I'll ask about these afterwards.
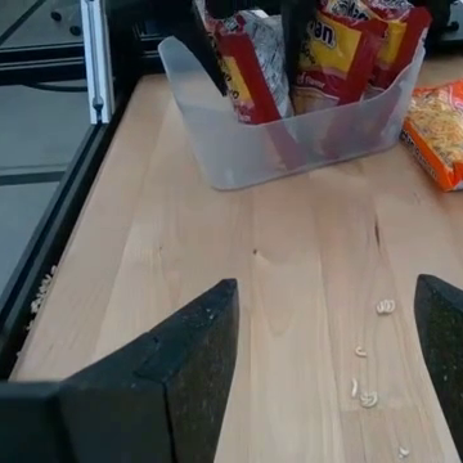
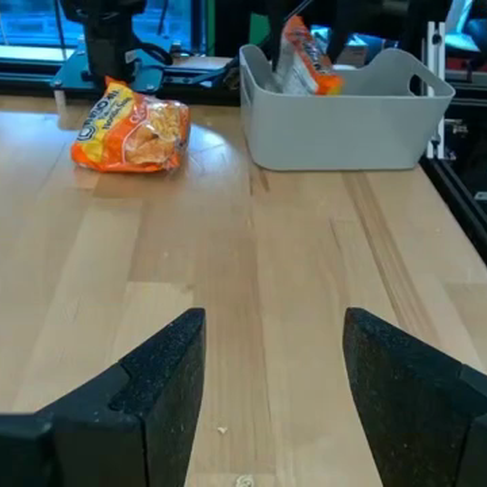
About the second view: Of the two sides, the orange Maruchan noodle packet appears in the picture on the left.
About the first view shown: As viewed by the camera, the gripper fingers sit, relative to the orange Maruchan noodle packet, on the left.
